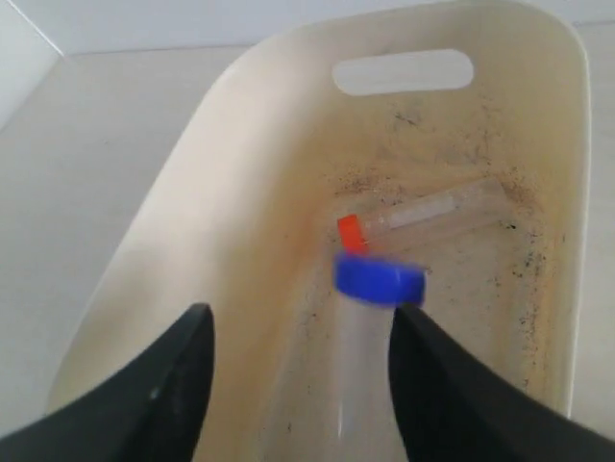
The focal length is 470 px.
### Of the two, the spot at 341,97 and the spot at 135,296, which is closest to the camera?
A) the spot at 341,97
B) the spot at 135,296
B)

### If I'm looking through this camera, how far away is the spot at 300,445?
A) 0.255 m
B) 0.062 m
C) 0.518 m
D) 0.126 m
A)

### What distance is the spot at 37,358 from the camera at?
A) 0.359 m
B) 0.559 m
A)

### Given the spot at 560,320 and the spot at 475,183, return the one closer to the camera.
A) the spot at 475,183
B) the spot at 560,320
B)

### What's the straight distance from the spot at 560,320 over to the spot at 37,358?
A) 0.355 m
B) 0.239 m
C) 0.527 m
A)

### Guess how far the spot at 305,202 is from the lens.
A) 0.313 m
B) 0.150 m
A)

